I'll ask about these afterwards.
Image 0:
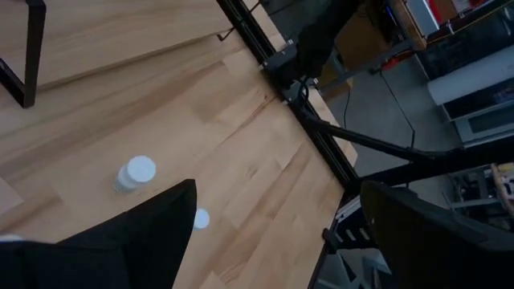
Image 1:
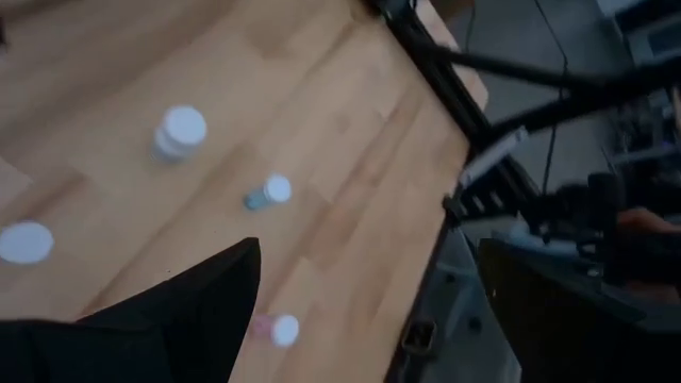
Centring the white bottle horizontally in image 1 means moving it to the right.
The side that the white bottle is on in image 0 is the left.
